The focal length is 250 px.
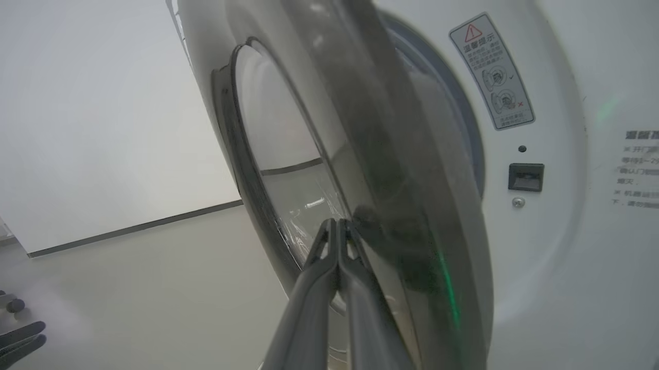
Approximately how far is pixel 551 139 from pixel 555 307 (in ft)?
0.423

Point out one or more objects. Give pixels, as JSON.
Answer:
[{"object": "washing machine", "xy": [556, 230]}, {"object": "warning sticker", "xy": [491, 72]}, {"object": "grey-blue gasket", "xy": [463, 118]}]

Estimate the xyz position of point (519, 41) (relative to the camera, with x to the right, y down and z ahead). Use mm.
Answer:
(112, -86, 143)

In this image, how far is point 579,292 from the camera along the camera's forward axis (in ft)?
0.552

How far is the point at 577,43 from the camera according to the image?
123 millimetres

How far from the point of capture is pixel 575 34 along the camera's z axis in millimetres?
122

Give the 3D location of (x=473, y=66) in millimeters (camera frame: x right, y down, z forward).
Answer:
(98, -82, 170)

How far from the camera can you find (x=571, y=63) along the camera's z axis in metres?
0.129

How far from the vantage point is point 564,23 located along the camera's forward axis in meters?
0.124

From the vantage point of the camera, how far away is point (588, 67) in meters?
0.124

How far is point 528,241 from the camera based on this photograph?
18.7 cm

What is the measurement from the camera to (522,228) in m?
0.189
